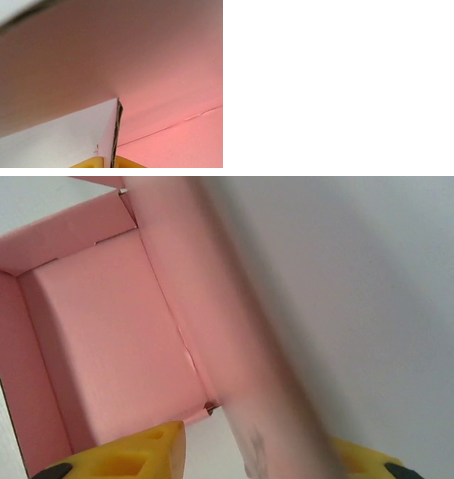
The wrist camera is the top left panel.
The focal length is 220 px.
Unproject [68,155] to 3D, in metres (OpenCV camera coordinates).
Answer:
(-0.041, 0.067, 0.204)

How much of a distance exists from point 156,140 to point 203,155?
0.048 meters

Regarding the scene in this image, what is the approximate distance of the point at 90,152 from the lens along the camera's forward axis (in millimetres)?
207

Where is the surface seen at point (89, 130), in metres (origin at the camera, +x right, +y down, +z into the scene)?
(-0.022, 0.045, 0.213)

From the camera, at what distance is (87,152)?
0.207 meters

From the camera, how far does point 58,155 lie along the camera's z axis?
20.3cm

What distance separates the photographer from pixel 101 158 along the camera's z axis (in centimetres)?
8.7

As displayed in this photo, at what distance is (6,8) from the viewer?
0.246 m

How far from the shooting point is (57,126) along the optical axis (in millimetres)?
211

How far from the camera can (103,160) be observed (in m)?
0.085

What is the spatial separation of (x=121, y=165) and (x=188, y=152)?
152mm

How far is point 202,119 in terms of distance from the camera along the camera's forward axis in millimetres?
223

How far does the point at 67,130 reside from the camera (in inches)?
8.31

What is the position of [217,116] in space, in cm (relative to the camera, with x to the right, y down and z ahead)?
(11.0, 3.4, 22.6)

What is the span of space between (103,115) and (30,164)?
8.3 centimetres
